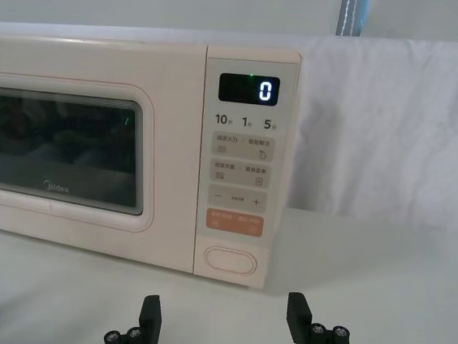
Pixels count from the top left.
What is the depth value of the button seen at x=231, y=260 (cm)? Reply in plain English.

The button seen at x=231, y=260 sits 34.3 centimetres from the camera.

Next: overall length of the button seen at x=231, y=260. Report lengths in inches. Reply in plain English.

The span of the button seen at x=231, y=260 along its longest direction is 2.2 inches.

